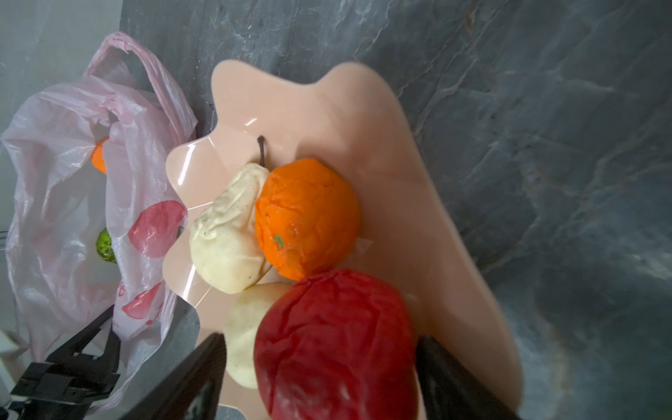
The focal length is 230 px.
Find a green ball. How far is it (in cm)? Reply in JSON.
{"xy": [103, 244], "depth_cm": 38.5}
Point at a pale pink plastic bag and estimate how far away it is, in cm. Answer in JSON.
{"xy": [68, 202], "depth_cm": 33.9}
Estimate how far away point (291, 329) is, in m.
0.093
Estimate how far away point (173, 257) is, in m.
0.220
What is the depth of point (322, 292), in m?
0.099
